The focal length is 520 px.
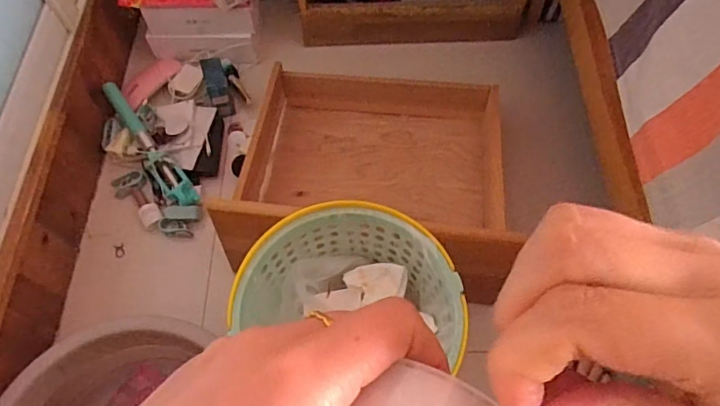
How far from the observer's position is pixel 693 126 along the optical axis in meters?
0.483

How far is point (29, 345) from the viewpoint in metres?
0.655

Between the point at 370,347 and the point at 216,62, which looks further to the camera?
the point at 216,62

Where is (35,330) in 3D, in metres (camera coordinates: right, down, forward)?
(-0.422, 0.165, 0.668)

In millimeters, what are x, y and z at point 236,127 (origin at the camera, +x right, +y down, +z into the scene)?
(-210, -127, 875)

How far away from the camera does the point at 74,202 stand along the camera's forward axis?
0.758 meters

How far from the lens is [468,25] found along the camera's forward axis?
34.82 inches

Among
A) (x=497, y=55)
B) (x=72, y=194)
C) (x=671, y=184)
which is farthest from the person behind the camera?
(x=497, y=55)

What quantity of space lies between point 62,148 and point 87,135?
70 mm

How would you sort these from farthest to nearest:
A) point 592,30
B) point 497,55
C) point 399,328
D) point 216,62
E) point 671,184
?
point 497,55 → point 216,62 → point 592,30 → point 671,184 → point 399,328

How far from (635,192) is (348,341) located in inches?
21.03

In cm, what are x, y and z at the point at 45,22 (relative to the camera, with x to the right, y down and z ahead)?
(-43.4, -25.0, 71.0)

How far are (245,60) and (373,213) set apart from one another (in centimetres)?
51.3

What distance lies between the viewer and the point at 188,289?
761 mm

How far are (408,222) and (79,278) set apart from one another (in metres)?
0.524

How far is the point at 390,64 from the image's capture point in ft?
3.303

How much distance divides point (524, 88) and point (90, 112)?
0.748 m

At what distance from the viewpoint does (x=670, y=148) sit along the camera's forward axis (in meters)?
0.510

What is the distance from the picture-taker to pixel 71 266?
74.7cm

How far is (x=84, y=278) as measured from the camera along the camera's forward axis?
2.474ft

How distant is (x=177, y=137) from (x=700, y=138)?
692 millimetres

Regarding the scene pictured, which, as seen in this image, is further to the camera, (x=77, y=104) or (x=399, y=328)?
(x=77, y=104)

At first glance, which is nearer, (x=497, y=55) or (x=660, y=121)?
(x=660, y=121)
